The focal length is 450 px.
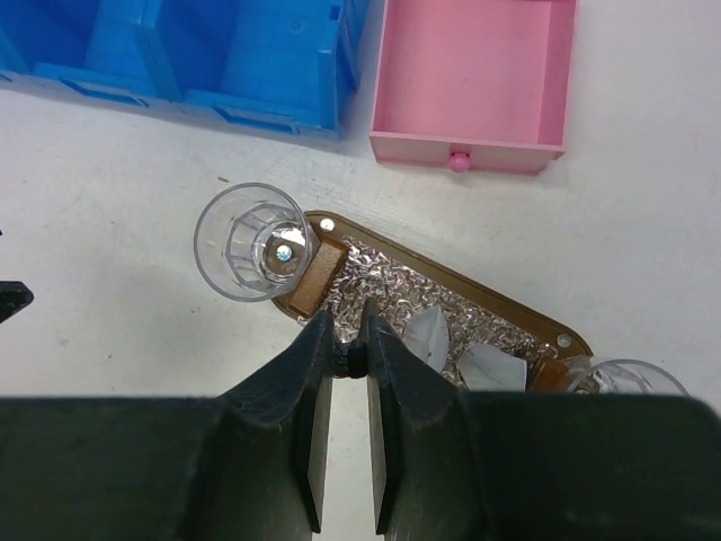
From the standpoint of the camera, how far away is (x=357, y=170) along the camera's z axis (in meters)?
0.419

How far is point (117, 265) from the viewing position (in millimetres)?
442

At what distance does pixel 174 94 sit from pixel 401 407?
39.0 centimetres

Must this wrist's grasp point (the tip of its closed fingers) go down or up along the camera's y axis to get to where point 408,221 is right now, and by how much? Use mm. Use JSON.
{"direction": "up", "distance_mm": 62}

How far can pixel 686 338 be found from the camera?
1.240 ft

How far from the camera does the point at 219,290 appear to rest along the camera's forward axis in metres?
0.307

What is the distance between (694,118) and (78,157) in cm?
59.0

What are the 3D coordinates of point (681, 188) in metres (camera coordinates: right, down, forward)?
(0.284, -0.070, 0.385)

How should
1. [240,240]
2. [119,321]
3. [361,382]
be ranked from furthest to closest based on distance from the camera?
[119,321]
[361,382]
[240,240]

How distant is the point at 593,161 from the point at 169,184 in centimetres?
40.2

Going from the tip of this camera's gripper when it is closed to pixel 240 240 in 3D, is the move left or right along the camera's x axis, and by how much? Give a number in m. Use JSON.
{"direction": "left", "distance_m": 0.094}

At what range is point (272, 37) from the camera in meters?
0.434

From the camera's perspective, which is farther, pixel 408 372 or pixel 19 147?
pixel 19 147

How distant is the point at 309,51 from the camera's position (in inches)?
16.84

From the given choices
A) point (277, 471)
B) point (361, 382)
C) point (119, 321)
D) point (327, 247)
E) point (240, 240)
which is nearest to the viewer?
point (277, 471)

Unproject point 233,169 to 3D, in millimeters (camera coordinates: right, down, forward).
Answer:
(-122, -97, 434)

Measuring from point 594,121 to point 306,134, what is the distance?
259mm

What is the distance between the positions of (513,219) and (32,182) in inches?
19.17

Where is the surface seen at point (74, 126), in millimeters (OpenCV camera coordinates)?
(-295, -148, 456)

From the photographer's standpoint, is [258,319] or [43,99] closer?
[258,319]

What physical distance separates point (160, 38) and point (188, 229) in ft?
0.556

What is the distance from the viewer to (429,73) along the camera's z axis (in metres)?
0.412

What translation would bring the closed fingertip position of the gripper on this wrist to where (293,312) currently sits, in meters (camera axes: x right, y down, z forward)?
(-0.044, 0.013, 0.171)

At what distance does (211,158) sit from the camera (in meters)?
0.437

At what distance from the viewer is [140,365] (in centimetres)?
43.3

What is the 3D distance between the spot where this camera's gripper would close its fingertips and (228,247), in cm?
22.2

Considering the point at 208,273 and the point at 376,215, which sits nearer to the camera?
the point at 208,273
